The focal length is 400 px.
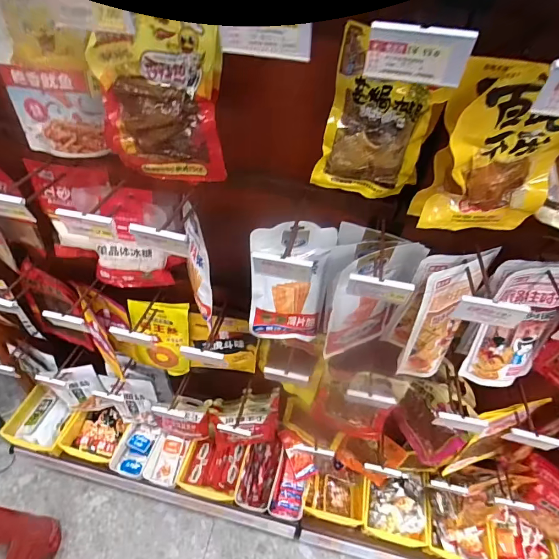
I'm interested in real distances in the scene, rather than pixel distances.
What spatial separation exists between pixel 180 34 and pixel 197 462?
1.131 metres

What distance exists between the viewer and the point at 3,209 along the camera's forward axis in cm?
59.2

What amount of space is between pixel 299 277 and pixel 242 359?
0.489 meters

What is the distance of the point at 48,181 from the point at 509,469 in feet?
4.122

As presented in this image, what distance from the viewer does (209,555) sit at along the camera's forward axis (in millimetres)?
1236

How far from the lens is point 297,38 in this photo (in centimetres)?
34.9

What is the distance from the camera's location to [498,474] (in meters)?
0.973

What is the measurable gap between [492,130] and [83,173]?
64.0 cm

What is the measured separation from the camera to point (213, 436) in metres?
1.202

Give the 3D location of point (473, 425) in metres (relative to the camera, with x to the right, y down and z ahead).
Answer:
(0.338, 0.255, 0.699)

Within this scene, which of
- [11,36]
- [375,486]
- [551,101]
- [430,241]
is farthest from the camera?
[375,486]

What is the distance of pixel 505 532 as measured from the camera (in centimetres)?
115.1

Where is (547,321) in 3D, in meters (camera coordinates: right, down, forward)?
(0.453, 0.071, 0.676)

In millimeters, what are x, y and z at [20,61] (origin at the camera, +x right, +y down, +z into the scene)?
(-356, -299, 551)

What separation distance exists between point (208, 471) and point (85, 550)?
459mm

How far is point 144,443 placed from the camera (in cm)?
120.5

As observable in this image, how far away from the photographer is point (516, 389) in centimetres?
75.9

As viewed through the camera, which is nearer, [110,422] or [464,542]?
[464,542]

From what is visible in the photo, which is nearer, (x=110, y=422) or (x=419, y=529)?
(x=419, y=529)

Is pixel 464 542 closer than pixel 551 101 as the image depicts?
No

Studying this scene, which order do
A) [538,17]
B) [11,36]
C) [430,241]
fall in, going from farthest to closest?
1. [430,241]
2. [11,36]
3. [538,17]

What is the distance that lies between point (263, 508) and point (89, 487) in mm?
582

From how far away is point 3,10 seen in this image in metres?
0.509
